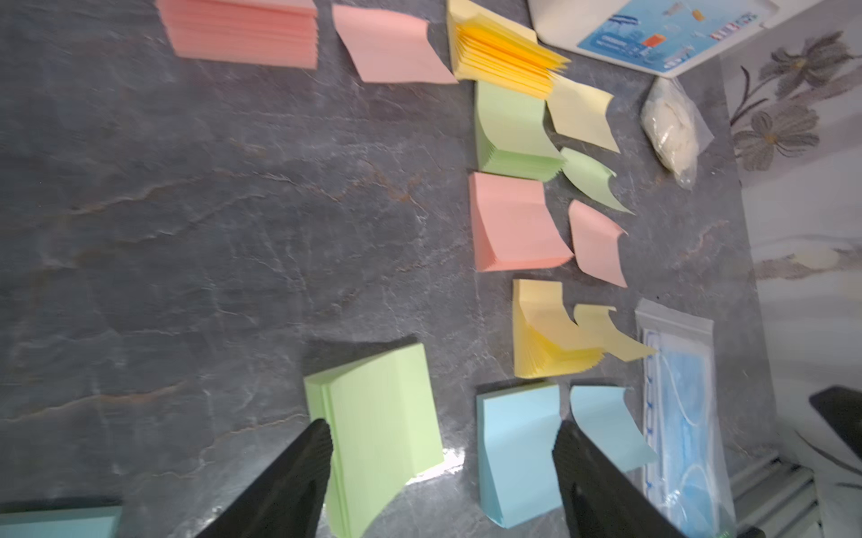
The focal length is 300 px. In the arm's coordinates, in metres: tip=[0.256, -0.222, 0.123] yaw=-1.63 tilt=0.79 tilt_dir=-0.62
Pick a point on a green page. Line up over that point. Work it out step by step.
Green page: at (372, 398)
Going straight down, the gripper lands at: (363, 384)
Gap right in the picture ≈ 0.008 m
Gap up in the picture ≈ -0.009 m
Picture right, in the arm's axes = (cos(yaw), sin(yaw)) = (cos(-1.63), sin(-1.63)) = (-0.059, -0.998)
Picture up, in the arm's axes = (-sin(yaw), cos(yaw)) = (0.998, -0.059)
Move = gap right × picture right + gap up × picture up = 0.008 × (-0.059, -0.998) + (-0.009) × (0.998, -0.059) = (-0.009, -0.007) m
Target = tip + move = (0.256, -0.222) + (-0.009, -0.007) = (0.247, -0.229) m
Distance to move = √((-0.009)² + (-0.007)²) = 0.011 m
Lined up to begin with (within 0.02 m)? 0.011 < 0.02, so yes
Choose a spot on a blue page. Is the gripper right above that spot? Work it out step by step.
Blue page: at (519, 413)
Going straight down, the gripper lands at: (363, 384)
Gap right in the picture ≈ 0.123 m
Gap up in the picture ≈ -0.031 m
Picture right, in the arm's axes = (cos(yaw), sin(yaw)) = (cos(-1.63), sin(-1.63)) = (-0.059, -0.998)
Picture up, in the arm's axes = (-sin(yaw), cos(yaw)) = (0.998, -0.059)
Move = gap right × picture right + gap up × picture up = 0.123 × (-0.059, -0.998) + (-0.031) × (0.998, -0.059) = (-0.038, -0.121) m
Target = tip + move = (0.256, -0.222) + (-0.038, -0.121) = (0.218, -0.343) m
Distance to move = √((-0.038)² + (-0.121)²) = 0.127 m
Lined up (within 0.02 m)? 0.127 ≥ 0.02, so no
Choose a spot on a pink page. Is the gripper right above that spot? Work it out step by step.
Pink page: at (384, 38)
Going straight down, the gripper lands at: (363, 384)
Gap right in the picture ≈ 0.009 m
Gap up in the picture ≈ 0.233 m
Picture right, in the arm's axes = (cos(yaw), sin(yaw)) = (cos(-1.63), sin(-1.63)) = (-0.059, -0.998)
Picture up, in the arm's axes = (-sin(yaw), cos(yaw)) = (0.998, -0.059)
Move = gap right × picture right + gap up × picture up = 0.009 × (-0.059, -0.998) + 0.233 × (0.998, -0.059) = (0.232, -0.023) m
Target = tip + move = (0.256, -0.222) + (0.232, -0.023) = (0.488, -0.245) m
Distance to move = √(0.232² + (-0.023)²) = 0.233 m
Lined up (within 0.02 m)? 0.233 ≥ 0.02, so no
